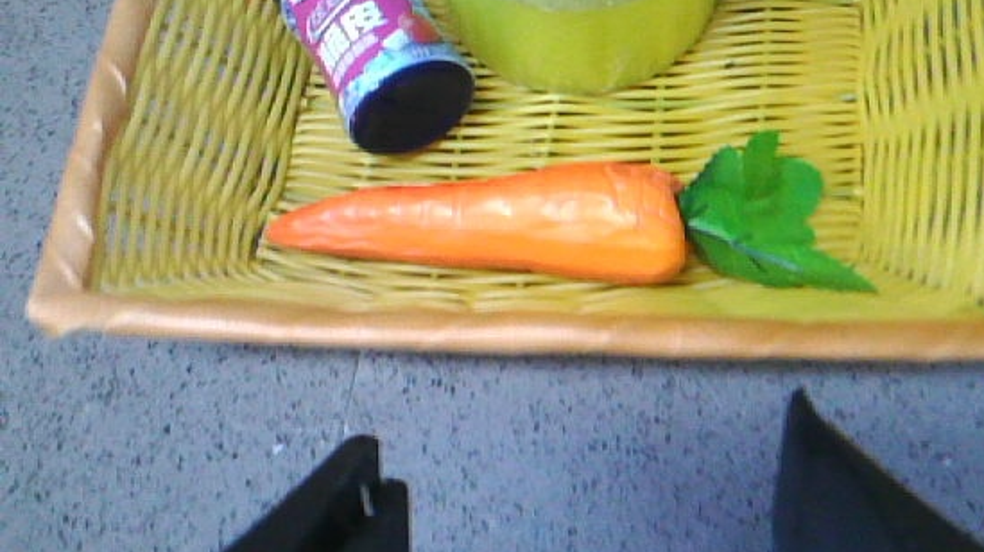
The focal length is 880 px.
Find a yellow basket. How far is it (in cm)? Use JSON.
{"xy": [902, 74], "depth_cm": 31.3}
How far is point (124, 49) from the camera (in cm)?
28.5
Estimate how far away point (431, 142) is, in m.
0.33
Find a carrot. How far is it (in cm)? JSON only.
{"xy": [579, 219], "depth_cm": 27.5}
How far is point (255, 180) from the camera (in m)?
0.32
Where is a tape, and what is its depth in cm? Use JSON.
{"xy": [599, 29], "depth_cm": 30.0}
